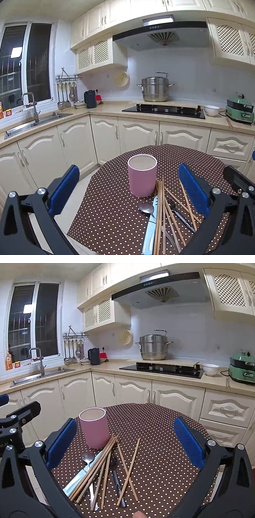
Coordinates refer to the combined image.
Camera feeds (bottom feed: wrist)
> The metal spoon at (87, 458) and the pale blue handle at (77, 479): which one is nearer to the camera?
It's the pale blue handle.
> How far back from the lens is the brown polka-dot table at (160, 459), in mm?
Its depth is about 285 mm.
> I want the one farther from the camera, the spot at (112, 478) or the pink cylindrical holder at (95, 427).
The pink cylindrical holder at (95, 427), by depth.
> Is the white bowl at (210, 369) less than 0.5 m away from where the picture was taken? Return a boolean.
False
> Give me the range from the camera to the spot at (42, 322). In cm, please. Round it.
Looks like 124 cm.
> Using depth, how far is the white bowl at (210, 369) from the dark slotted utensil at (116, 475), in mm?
The distance is about 879 mm.
